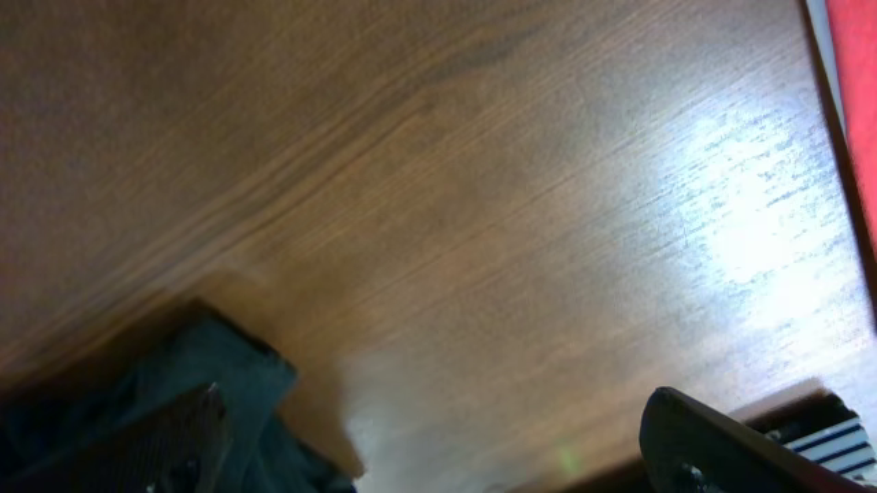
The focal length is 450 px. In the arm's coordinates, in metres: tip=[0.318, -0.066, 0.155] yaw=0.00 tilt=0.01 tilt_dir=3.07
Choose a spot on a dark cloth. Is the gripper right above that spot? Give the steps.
Dark cloth: pixel (208, 355)
Spot straight below the gripper: (438, 183)
Offset right in the picture: about -0.146 m
Offset up in the picture: about -0.111 m
Picture right, in the arm's axes = (cos(yaw), sin(yaw)) = (cos(0.00), sin(0.00)) = (1.000, 0.000)
Picture up, in the arm's axes = (-sin(yaw), cos(yaw)) = (0.000, 1.000)
Move = offset right * picture right + offset up * picture up = -0.146 * (1.000, 0.000) + (-0.111) * (0.000, 1.000) = (-0.146, -0.111) m
Target = tip + move = (0.318, -0.066) + (-0.146, -0.111) = (0.172, -0.177) m
Length of the move = sqrt((-0.146)^2 + (-0.111)^2) = 0.183 m
Lined up (within 0.02 m)? 0.183 >= 0.02, so no
